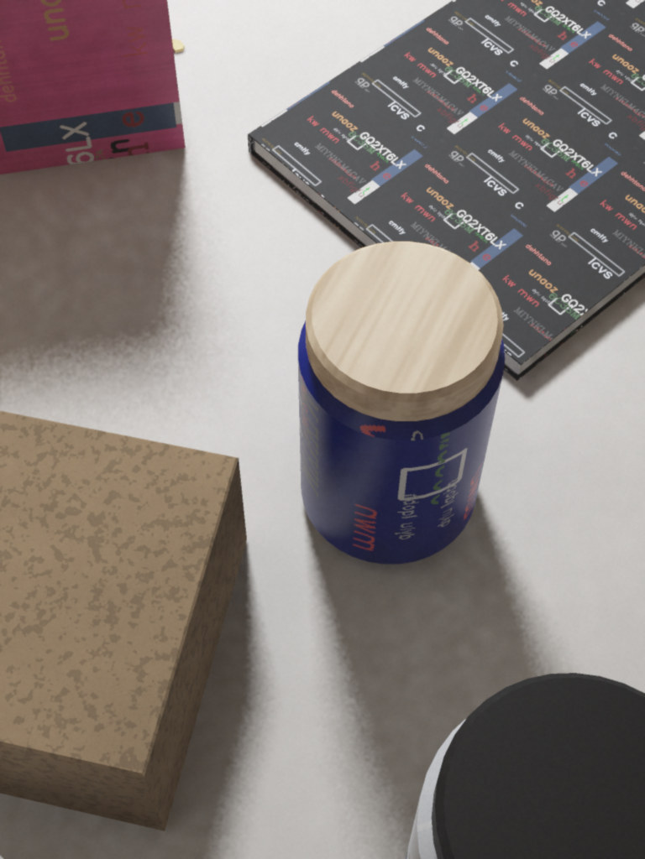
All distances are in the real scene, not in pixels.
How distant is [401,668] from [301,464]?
81 mm

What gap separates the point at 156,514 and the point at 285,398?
11.3 cm

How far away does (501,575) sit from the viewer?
1.622 feet

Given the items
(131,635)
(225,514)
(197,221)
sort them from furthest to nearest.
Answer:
(197,221)
(225,514)
(131,635)

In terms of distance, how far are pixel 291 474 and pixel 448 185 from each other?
0.500 feet

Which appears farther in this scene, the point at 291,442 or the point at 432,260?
the point at 291,442

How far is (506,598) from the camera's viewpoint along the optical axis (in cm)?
49.0

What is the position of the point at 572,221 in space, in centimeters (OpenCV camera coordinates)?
(10.6, -8.9, 56.6)

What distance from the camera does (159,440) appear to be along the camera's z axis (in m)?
0.524

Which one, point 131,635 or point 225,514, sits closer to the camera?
point 131,635

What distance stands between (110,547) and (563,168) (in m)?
0.277

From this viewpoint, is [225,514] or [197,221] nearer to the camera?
[225,514]

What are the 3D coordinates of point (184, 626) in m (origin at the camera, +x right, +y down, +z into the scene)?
(-0.043, 0.062, 0.416)

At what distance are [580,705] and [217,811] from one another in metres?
0.168

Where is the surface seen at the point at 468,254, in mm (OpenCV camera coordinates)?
(61, -73, 557)

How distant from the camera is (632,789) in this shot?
31.7 cm

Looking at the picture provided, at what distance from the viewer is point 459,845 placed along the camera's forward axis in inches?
12.22

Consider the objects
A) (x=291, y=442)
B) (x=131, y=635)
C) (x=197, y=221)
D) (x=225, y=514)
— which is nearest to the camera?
(x=131, y=635)

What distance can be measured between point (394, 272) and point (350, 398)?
4.5 centimetres

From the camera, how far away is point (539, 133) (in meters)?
0.592

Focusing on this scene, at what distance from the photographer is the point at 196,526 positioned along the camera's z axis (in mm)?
434

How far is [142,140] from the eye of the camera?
1.947ft

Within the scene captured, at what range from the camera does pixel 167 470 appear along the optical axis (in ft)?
1.458
